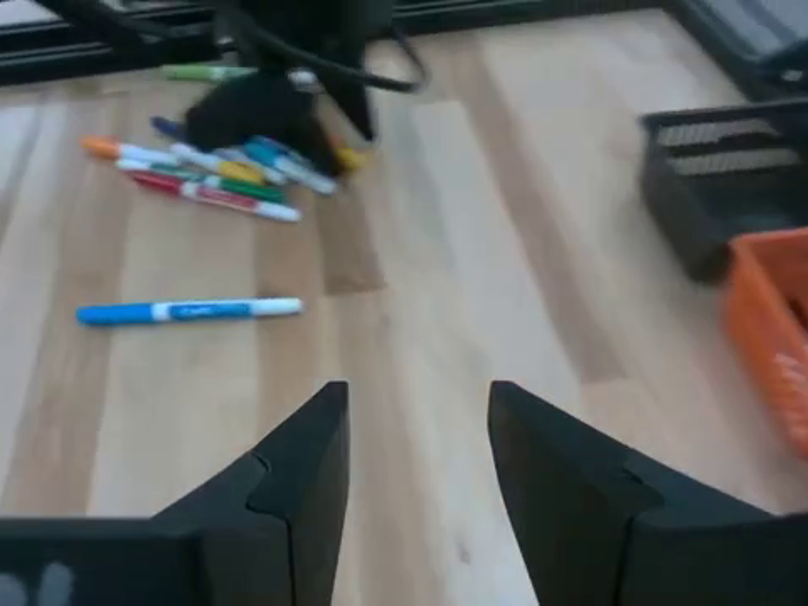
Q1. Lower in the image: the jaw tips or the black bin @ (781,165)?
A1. the jaw tips

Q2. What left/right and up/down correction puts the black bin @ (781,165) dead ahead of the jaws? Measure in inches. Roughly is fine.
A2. right by 11 and up by 1

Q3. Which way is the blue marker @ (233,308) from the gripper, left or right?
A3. left

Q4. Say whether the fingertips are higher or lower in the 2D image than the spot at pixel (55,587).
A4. higher

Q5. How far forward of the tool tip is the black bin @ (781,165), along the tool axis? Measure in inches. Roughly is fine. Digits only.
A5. 12

